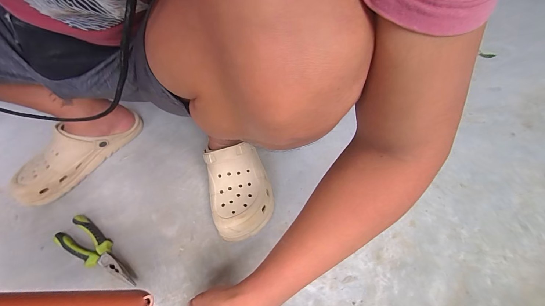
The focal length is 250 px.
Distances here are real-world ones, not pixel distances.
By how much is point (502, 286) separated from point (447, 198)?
6.18 inches

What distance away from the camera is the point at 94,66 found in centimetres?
33.2

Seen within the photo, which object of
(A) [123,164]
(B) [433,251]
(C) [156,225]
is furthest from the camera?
(A) [123,164]

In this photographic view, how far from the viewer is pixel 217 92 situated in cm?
16.1

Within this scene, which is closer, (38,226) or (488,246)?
(488,246)

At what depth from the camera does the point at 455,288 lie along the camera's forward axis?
1.293 ft

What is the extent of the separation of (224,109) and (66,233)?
1.702 feet

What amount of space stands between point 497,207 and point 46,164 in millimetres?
902

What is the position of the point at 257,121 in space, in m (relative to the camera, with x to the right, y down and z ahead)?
(-0.009, -0.019, 0.157)

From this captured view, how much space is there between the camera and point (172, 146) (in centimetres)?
61.2

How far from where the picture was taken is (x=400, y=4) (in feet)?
0.38

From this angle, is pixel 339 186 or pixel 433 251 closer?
pixel 339 186

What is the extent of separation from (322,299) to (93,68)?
1.571ft

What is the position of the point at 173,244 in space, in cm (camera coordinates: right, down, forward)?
(-18.3, 17.1, 46.4)

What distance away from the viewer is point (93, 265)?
0.44 m

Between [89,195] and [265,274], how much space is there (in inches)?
18.74

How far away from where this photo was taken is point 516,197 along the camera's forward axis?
494 mm

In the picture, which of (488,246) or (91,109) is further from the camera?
(91,109)

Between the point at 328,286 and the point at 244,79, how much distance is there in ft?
1.30

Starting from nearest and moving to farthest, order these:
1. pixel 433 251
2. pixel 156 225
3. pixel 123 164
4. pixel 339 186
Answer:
pixel 339 186, pixel 433 251, pixel 156 225, pixel 123 164

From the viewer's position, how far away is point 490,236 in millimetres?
441

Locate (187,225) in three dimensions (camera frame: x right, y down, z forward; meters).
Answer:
(-0.165, 0.140, 0.487)

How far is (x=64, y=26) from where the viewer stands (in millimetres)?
270
